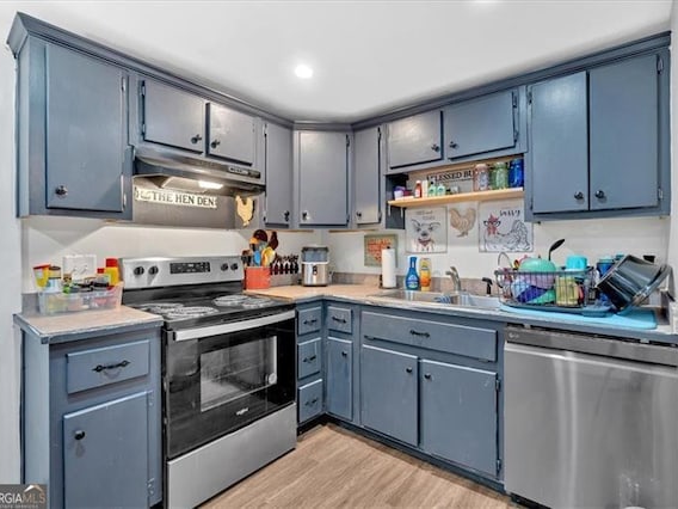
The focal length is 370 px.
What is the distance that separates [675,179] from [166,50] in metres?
2.50

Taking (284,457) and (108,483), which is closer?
(108,483)

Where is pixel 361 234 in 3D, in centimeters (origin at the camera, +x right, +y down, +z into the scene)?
(20, -17, 325)

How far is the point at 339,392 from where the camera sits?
8.33 feet

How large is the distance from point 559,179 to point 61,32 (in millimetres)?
2583

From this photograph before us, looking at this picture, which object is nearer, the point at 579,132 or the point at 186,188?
the point at 579,132

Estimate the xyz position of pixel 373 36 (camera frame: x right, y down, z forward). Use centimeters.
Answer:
(17, -106, 179)

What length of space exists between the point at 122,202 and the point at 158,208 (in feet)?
1.23

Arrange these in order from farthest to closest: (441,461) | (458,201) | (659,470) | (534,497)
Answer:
1. (458,201)
2. (441,461)
3. (534,497)
4. (659,470)

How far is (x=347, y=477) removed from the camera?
2.04 meters

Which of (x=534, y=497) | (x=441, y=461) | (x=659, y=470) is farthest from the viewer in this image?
(x=441, y=461)

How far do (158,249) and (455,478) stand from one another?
88.1 inches

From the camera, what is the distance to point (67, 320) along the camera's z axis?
66.7 inches

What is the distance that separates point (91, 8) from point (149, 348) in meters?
1.49

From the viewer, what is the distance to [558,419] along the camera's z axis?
1631 millimetres

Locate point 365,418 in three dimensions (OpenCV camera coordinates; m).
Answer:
(0.18, 1.06, 2.40)

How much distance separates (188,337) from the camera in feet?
5.93

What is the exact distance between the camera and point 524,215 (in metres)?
2.19

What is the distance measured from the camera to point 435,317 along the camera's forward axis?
2068mm

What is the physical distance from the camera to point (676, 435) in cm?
137

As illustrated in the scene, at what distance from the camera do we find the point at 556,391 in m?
1.63

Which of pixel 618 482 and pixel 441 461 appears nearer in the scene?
pixel 618 482

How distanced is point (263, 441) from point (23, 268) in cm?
155
